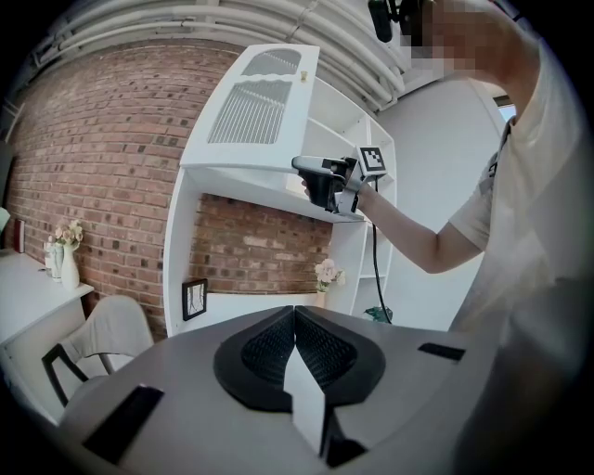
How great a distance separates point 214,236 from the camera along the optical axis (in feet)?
1.952

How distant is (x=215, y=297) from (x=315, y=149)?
2.726 ft

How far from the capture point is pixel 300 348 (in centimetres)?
9.4

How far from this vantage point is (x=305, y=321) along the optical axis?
0.090 m

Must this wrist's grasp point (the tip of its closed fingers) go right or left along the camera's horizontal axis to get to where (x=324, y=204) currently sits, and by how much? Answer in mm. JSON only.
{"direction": "right", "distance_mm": 61}

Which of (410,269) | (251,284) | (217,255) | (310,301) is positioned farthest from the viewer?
(410,269)

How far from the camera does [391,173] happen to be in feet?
2.437

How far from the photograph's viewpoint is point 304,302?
2.439 ft

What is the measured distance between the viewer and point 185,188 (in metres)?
0.321

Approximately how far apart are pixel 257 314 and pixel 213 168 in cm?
34.9

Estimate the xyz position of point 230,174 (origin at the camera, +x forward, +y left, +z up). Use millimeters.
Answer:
(329, 167, 162)

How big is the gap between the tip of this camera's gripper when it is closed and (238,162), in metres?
0.298

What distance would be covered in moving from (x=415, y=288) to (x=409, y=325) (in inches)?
10.98

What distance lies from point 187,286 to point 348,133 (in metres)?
1.134

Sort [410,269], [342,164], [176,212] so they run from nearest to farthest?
1. [342,164]
2. [176,212]
3. [410,269]

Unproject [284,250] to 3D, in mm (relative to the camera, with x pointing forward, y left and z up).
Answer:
(758, 57, -76)

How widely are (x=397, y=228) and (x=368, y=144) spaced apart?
576 millimetres

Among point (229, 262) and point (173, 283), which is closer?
point (173, 283)

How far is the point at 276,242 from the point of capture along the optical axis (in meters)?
0.734

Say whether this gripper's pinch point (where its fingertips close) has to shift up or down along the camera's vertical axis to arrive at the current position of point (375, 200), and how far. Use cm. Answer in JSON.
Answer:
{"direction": "up", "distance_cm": 13.4}

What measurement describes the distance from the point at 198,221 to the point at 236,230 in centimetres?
18.0

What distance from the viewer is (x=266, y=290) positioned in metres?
0.723

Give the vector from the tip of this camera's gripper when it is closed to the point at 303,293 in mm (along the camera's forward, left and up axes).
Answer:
(647, -43, -266)

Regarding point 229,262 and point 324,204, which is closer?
point 324,204

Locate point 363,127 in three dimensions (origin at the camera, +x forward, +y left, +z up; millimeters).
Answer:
(623, -384, 616)

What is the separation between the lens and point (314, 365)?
7.7 centimetres

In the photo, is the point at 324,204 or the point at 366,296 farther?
the point at 366,296
